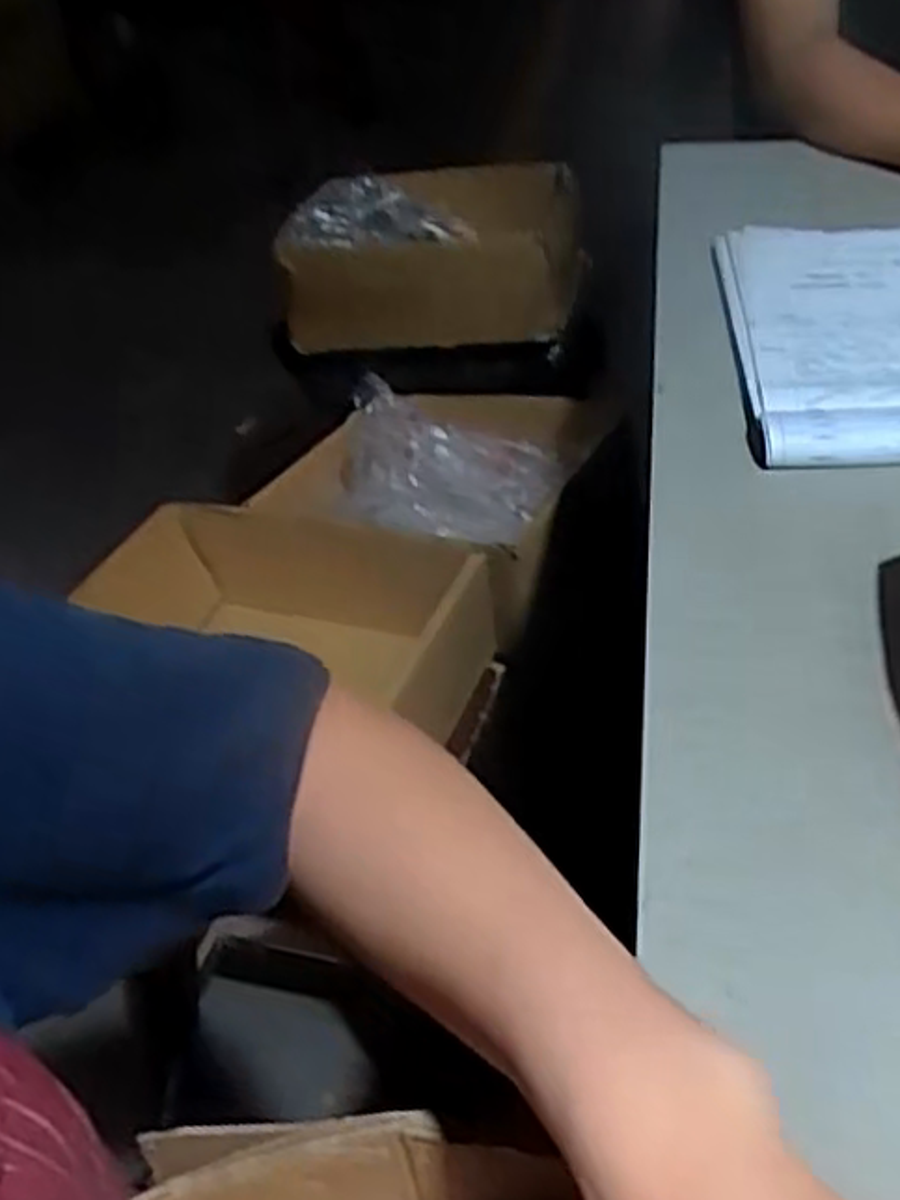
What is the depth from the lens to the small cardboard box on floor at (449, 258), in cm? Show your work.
Edge pixels: (278, 267), (581, 248)
Physical size across the view ≈ 34.5 cm
Size in the image = √((581 - 278)² + (267 - 248)²) = 304 px
Focal length ≈ 1160 px
Distance from the camera = focal length · physical size / size in the image = 1160 · 34.5 / 304 = 131.6 cm
